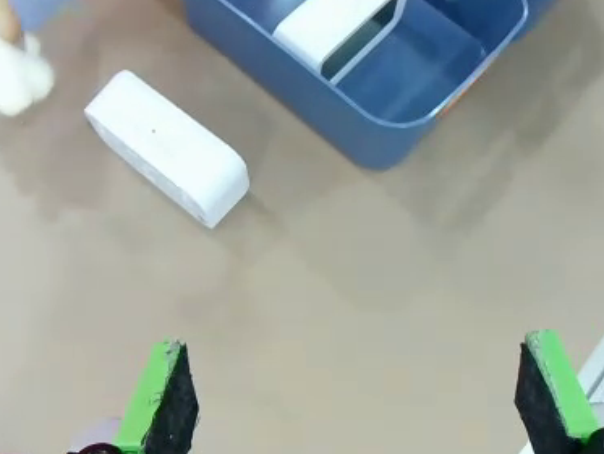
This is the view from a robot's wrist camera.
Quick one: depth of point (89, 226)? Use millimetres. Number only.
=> 476
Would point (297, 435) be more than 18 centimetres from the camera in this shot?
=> Yes.
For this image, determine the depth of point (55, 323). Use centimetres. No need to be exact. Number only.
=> 45
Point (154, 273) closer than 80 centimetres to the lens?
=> Yes.
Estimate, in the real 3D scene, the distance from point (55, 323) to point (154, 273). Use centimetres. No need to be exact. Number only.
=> 9
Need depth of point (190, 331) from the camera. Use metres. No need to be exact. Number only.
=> 0.45
